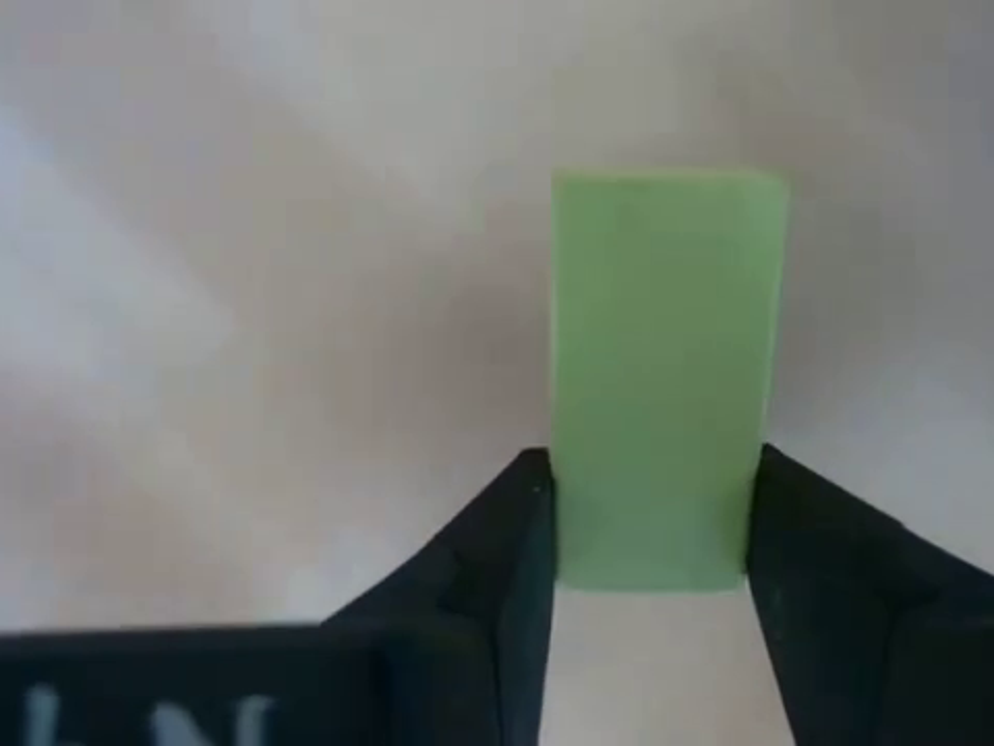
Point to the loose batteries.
loose batteries not found

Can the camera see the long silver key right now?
no

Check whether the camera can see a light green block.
yes

